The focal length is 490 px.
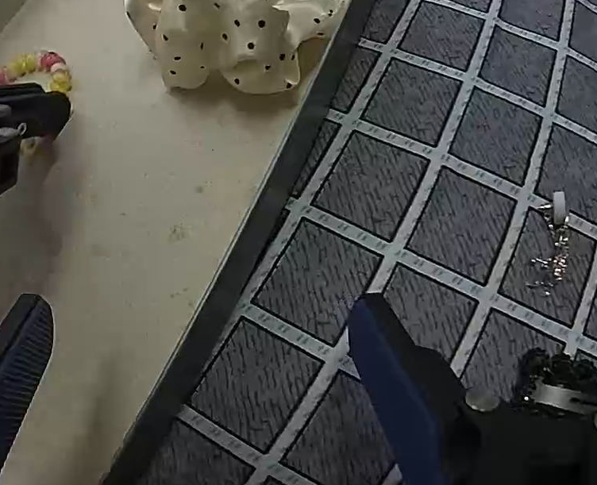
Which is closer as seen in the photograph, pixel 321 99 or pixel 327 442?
pixel 327 442

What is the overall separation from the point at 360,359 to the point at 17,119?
14.7 centimetres

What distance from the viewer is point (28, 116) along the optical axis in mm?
166

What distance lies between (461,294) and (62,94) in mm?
184

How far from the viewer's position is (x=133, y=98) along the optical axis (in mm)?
202

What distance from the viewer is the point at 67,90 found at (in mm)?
207

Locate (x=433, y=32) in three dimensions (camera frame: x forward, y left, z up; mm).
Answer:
(208, -67, 94)

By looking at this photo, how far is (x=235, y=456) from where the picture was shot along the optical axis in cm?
15.5

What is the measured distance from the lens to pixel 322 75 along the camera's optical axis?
0.549ft

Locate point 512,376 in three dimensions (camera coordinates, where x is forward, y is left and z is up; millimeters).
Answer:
(157, -77, -48)

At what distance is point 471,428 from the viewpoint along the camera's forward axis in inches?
3.12

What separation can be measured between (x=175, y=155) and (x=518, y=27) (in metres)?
0.176

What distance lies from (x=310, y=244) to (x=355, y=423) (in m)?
0.067

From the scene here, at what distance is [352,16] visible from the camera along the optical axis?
182 millimetres

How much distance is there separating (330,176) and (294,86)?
0.038 meters

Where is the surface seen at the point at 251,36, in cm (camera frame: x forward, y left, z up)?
(15.8, 1.5, 7.1)

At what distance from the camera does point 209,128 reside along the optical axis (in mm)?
194

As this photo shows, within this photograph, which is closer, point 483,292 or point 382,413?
point 382,413

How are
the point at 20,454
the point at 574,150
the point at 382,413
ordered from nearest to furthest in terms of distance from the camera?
the point at 382,413, the point at 20,454, the point at 574,150

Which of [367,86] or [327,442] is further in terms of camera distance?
[367,86]

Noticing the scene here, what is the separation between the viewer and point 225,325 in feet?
0.562

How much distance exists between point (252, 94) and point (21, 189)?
11.1 cm

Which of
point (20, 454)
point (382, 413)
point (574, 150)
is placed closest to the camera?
point (382, 413)
